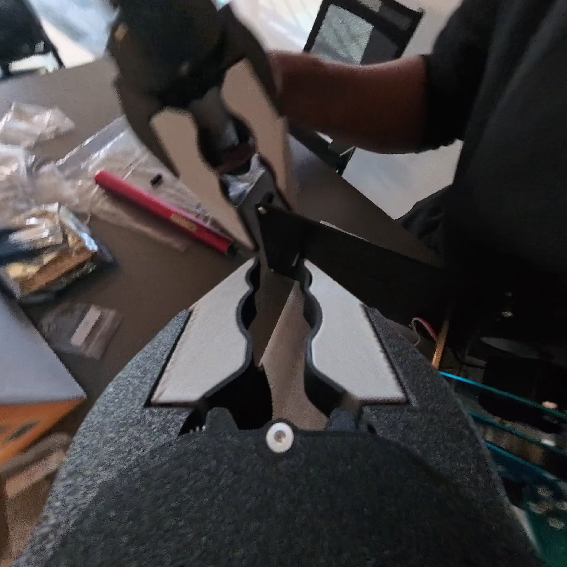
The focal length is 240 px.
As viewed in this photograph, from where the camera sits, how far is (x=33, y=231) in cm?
20.7

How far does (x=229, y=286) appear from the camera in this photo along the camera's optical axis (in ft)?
0.353

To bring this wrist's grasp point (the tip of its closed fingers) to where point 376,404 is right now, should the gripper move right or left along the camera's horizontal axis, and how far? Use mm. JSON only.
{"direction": "right", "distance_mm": 24}

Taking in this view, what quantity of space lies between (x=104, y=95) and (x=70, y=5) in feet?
11.230

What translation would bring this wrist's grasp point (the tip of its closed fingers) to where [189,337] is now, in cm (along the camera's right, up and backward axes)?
(-3.2, -3.3, 7.2)

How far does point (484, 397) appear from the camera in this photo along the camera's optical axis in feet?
0.499

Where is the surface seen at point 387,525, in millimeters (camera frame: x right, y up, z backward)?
(18, -41, -40)

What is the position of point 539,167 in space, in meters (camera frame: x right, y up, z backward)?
(0.128, 0.058, -0.119)

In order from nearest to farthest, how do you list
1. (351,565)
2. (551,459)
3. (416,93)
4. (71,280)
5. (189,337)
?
(351,565), (189,337), (551,459), (71,280), (416,93)

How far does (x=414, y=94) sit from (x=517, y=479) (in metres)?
0.363

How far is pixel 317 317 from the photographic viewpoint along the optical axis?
9.9 centimetres

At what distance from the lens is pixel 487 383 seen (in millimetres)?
171

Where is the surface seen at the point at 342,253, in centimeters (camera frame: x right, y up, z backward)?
(3.6, 1.8, -14.6)

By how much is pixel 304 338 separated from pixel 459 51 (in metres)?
0.329

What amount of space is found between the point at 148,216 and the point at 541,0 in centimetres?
33.3

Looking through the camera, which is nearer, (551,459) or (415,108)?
(551,459)

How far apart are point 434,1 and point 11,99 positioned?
1.440 metres

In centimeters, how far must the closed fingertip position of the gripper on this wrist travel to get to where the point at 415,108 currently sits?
28.2

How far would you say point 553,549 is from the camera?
0.125 metres

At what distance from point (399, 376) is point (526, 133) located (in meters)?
0.153

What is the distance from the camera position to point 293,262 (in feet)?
0.633

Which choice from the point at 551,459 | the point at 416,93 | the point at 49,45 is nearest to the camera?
the point at 551,459

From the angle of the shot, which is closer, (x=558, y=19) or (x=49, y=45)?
(x=558, y=19)

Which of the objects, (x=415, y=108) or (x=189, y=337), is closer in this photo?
(x=189, y=337)

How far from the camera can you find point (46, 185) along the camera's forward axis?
0.805ft

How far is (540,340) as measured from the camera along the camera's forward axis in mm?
117

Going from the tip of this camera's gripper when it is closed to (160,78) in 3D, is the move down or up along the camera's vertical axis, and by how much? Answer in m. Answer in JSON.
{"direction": "up", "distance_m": 0.107}
